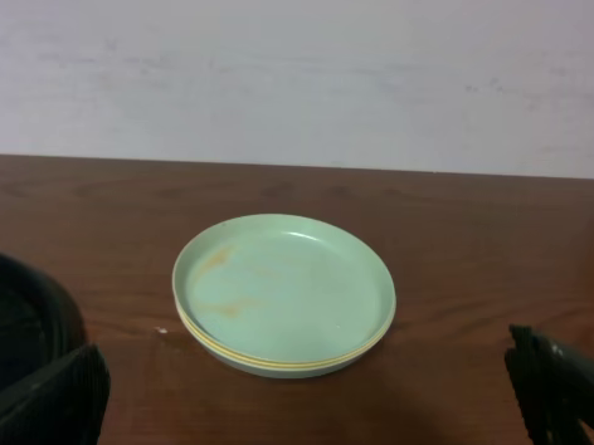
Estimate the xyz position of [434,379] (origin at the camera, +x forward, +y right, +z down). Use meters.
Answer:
(0.292, 0.099, 0.113)

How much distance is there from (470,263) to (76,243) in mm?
400

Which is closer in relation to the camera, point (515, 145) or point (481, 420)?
point (481, 420)

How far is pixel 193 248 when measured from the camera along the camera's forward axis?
35.8 centimetres

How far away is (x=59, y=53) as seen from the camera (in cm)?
51.2

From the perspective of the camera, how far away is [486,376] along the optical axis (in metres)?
0.30

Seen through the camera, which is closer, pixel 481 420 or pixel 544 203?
pixel 481 420

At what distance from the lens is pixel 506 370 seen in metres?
0.09

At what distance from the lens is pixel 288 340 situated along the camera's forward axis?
0.31m

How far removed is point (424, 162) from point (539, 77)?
186mm

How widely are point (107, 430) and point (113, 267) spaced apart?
168mm

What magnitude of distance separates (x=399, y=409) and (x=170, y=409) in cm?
14.9

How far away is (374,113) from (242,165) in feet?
0.66

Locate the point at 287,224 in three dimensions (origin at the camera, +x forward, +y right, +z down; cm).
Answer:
(40.5, -0.9, 0.2)

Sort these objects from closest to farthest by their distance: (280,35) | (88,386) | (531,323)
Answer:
(88,386) < (531,323) < (280,35)

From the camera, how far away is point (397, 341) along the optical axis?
0.32m

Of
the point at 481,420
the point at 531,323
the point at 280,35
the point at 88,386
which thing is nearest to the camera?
the point at 88,386

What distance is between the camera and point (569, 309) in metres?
0.37

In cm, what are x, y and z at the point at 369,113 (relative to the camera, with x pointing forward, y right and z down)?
(56.8, 10.1, -15.2)

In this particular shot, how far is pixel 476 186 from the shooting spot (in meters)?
0.58

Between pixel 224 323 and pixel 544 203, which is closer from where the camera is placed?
pixel 224 323

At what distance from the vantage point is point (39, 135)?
56.9 cm

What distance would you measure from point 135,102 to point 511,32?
50.1 centimetres
